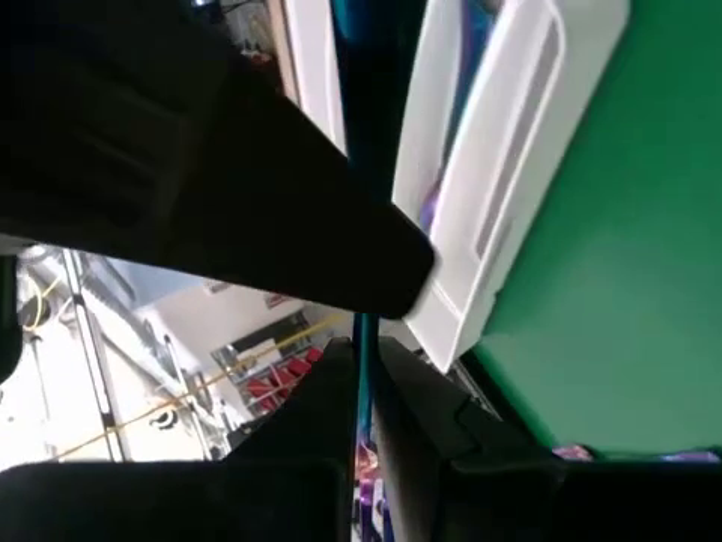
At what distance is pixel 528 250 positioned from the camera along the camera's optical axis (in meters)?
0.364

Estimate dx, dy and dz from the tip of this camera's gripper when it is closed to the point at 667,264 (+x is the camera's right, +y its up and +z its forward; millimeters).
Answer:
(153, 24, 149)

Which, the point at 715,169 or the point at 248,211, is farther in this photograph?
the point at 715,169

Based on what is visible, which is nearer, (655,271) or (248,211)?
(248,211)

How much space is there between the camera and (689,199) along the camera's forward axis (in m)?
0.230

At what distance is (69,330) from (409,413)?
4.804m

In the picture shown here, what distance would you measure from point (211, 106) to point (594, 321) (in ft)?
1.069

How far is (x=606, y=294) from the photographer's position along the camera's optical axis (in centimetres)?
31.0

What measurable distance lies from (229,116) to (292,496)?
0.048 m

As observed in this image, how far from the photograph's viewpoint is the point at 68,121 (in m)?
0.060

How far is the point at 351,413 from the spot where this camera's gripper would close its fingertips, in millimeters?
39

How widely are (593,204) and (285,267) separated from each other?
261 mm

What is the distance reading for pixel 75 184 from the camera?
6.2cm

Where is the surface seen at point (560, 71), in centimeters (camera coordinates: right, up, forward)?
(8.5, 8.5, 21.4)

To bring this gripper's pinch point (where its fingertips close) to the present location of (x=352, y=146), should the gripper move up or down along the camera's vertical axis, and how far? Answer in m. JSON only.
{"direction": "up", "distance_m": 0.039}

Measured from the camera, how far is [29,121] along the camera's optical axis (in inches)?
2.32

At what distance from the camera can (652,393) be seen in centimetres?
31.2

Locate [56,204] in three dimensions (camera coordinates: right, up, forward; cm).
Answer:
(-4.0, 0.9, 6.2)

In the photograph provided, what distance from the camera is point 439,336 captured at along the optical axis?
0.514 metres

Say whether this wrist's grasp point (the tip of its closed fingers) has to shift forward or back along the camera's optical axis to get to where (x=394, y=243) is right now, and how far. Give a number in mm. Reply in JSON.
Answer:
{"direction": "back", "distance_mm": 36}

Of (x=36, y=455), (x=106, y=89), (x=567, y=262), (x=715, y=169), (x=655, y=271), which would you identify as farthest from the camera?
(x=36, y=455)

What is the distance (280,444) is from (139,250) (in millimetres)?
32

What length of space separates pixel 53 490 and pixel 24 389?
4.592 meters

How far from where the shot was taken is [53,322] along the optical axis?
406.9 centimetres

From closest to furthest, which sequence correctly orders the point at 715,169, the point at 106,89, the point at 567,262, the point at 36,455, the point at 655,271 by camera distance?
the point at 106,89
the point at 715,169
the point at 655,271
the point at 567,262
the point at 36,455

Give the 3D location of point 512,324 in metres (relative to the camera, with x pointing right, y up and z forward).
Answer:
(0.132, -0.047, 0.439)

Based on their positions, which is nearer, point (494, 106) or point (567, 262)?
point (494, 106)
